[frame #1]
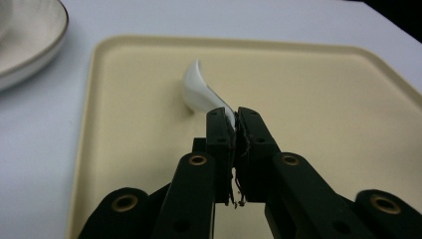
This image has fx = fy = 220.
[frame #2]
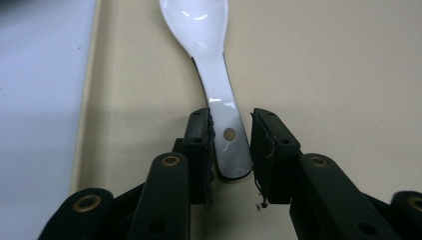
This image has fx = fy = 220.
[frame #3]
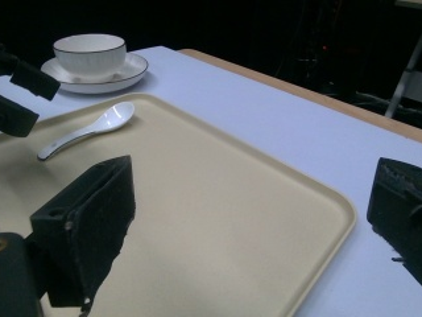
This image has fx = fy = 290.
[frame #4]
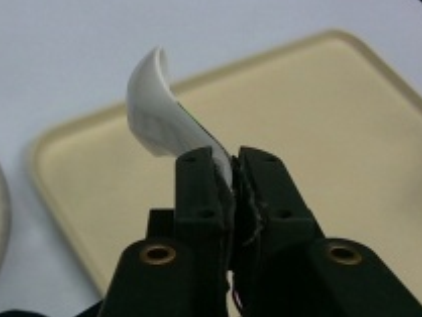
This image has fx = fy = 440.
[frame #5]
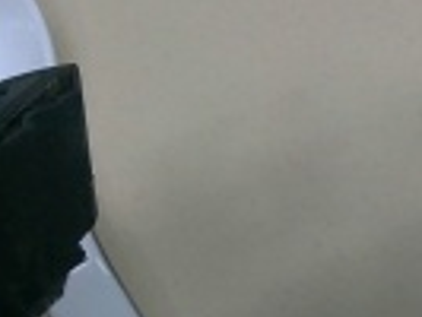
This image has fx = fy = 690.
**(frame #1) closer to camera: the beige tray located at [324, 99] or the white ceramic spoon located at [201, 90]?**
The white ceramic spoon

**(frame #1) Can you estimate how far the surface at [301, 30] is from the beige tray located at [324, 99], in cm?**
16.6 cm

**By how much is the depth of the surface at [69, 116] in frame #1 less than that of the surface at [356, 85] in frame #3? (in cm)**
172.5 cm

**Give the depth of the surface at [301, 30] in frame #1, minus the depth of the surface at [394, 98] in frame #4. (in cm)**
-11.3 cm

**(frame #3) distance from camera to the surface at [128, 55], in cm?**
57.0 cm

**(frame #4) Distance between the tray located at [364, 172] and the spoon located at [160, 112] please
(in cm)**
27.7 cm

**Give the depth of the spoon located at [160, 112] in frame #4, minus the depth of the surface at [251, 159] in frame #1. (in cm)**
7.6 cm

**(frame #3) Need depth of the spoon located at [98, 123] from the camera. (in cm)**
39.2 cm

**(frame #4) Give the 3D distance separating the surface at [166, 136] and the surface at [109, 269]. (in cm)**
13.8 cm

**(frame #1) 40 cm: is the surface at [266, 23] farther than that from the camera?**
Nope

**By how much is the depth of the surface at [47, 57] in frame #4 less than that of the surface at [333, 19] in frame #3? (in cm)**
147.1 cm

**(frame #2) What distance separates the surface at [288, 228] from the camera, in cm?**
9.9 cm

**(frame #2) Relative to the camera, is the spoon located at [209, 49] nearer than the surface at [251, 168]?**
Nope

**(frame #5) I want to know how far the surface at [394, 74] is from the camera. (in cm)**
18.8 cm

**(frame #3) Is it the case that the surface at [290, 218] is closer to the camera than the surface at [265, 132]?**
Yep

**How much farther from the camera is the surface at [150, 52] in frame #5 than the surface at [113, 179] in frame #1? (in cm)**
5.3 cm

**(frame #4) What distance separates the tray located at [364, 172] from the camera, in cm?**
38.8 cm

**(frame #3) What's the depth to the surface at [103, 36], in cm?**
53.5 cm

